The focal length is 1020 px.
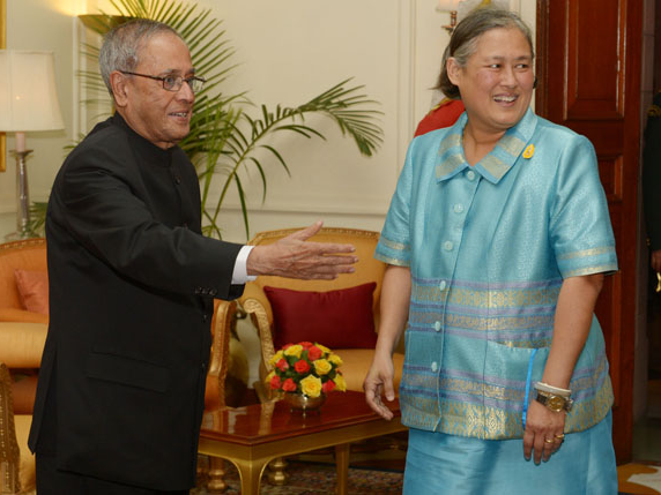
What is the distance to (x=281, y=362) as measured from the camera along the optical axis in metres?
3.73

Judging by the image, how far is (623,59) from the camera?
4.44 m

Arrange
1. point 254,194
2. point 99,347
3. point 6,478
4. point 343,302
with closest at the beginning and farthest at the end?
point 99,347 → point 6,478 → point 343,302 → point 254,194

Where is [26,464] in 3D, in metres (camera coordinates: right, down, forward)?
(-1.01, 0.72, 3.38)

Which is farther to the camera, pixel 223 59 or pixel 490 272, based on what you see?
pixel 223 59

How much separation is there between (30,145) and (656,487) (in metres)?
3.43

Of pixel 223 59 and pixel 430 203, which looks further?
pixel 223 59

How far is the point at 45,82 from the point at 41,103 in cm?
10

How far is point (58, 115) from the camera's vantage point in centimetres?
459

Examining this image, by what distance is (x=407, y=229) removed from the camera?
7.51 feet

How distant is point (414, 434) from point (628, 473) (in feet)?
9.16

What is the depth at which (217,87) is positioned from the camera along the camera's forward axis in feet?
18.3

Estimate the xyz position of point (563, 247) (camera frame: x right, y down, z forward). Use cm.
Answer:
(46, 0, 202)

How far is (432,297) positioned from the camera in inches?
83.8

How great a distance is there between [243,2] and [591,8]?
1.96 metres

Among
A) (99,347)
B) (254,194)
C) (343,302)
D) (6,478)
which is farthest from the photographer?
(254,194)

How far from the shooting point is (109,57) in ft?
7.00

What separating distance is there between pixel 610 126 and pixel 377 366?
259 centimetres

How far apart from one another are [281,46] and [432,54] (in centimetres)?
83

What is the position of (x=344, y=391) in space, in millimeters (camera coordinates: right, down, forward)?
(58, 578, 4090)

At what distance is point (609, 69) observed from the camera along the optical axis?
4453 millimetres

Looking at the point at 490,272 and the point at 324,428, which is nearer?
the point at 490,272

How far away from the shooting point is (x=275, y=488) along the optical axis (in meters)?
4.29
